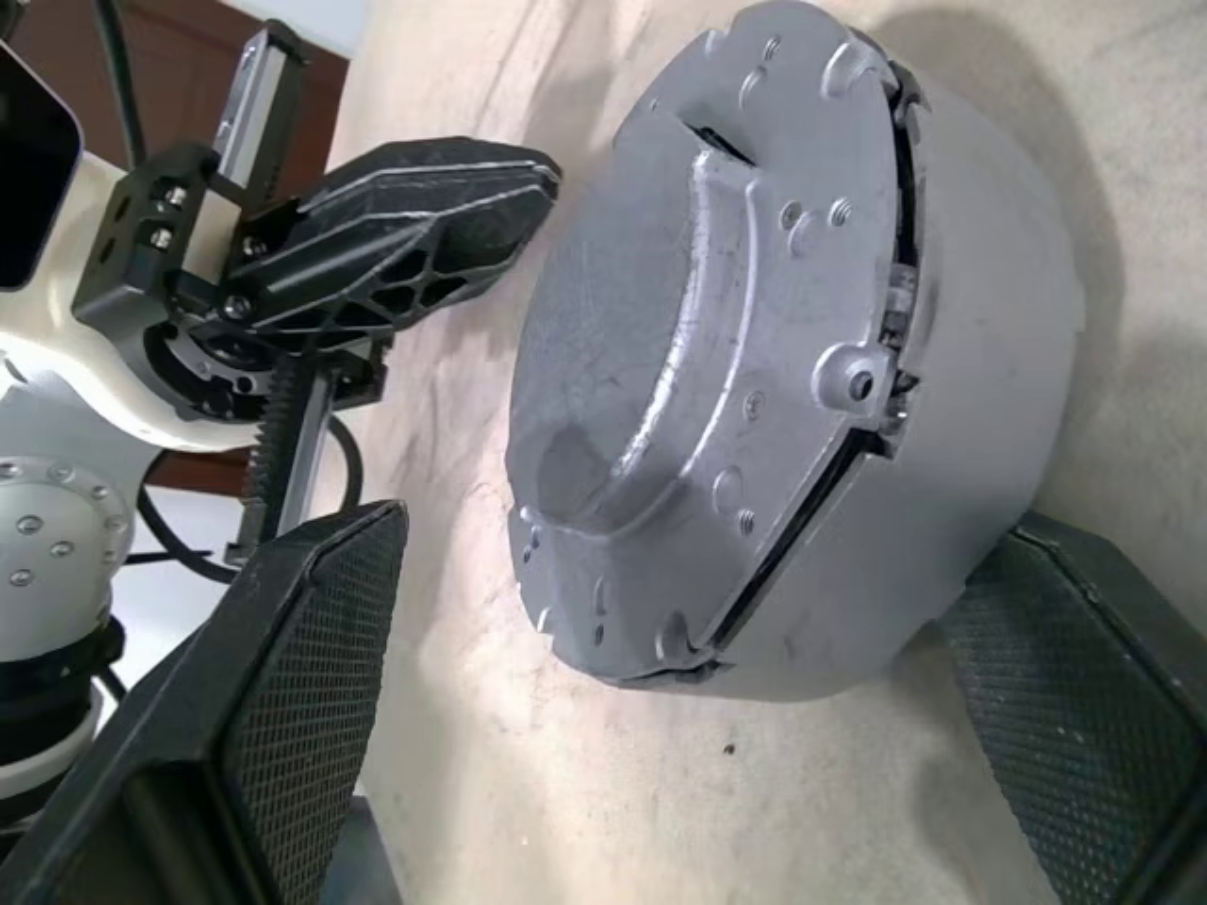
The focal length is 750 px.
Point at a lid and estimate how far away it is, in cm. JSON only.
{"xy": [715, 357], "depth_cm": 8.3}
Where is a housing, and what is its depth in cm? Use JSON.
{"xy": [942, 511], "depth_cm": 7.9}
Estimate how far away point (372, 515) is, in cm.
9.3
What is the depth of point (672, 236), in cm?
9.1
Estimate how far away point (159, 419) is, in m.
0.17
